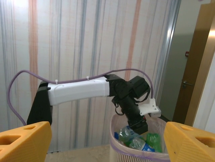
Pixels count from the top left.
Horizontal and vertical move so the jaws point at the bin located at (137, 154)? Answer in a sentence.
0.090 metres to the right and 0.302 metres down should do it.
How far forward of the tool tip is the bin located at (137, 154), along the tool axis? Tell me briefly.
0.184 metres along the approach axis.
